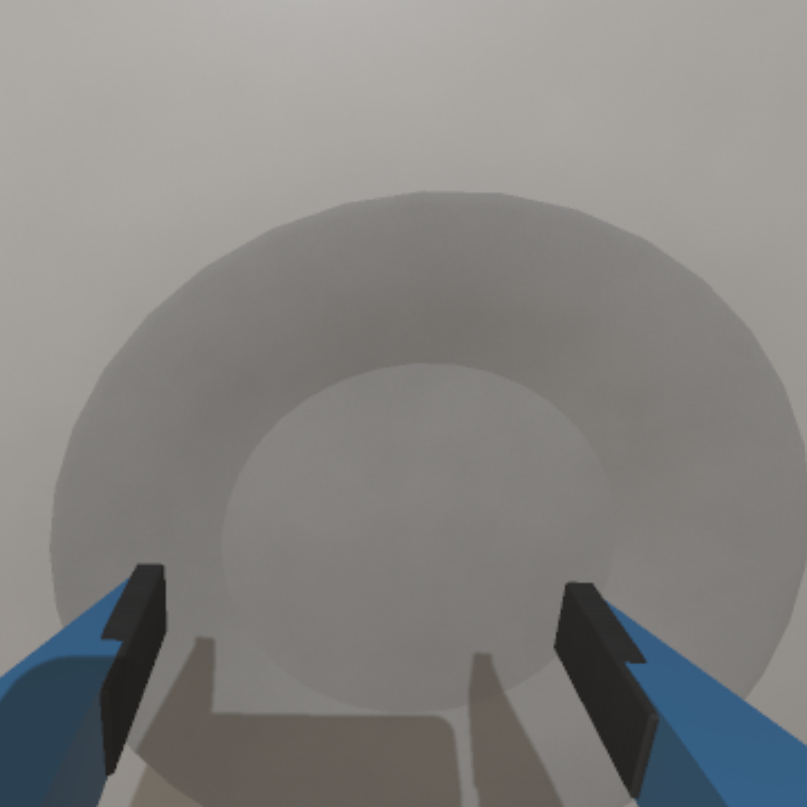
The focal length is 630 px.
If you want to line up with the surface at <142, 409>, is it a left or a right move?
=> Left
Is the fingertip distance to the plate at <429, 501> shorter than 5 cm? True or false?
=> False
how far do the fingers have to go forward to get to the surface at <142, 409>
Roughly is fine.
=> Approx. 6 cm
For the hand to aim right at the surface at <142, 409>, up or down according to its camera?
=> Up
